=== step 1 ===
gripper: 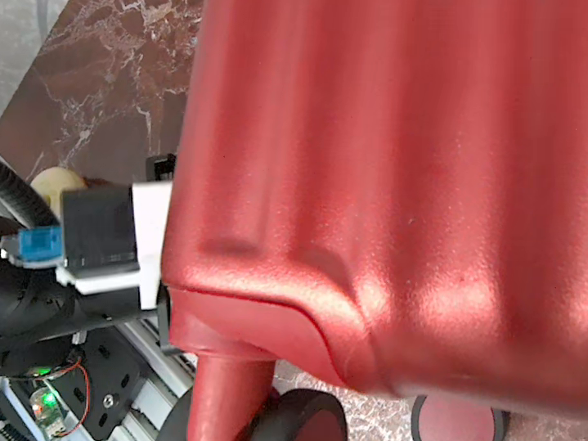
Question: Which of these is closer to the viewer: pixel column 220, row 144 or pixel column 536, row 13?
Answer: pixel column 536, row 13

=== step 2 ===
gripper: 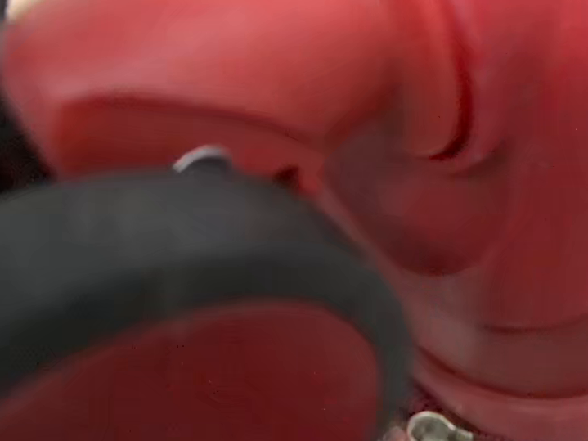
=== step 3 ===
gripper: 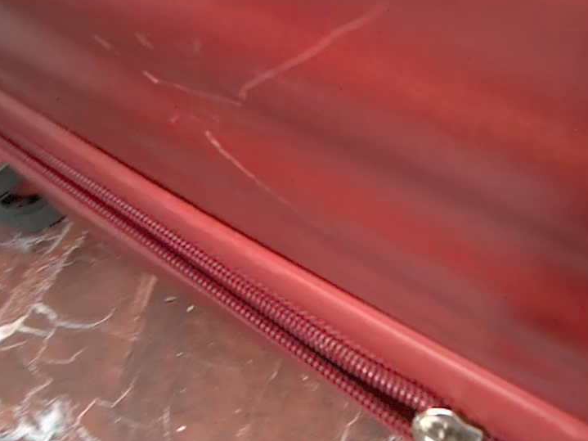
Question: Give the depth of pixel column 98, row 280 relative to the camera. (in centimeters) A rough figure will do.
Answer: 33

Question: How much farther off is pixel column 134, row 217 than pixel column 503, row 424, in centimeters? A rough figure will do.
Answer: 7

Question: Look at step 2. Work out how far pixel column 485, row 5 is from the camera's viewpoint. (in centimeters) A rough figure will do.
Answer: 4

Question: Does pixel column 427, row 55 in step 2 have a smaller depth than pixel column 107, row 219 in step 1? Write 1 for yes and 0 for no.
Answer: 1

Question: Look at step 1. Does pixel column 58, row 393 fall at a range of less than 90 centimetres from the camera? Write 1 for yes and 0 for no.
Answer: 1

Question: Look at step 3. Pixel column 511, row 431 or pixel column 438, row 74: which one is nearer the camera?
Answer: pixel column 438, row 74

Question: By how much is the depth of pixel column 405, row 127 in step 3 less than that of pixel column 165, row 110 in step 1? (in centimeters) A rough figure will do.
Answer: 50

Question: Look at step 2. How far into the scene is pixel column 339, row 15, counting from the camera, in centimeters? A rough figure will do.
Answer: 5

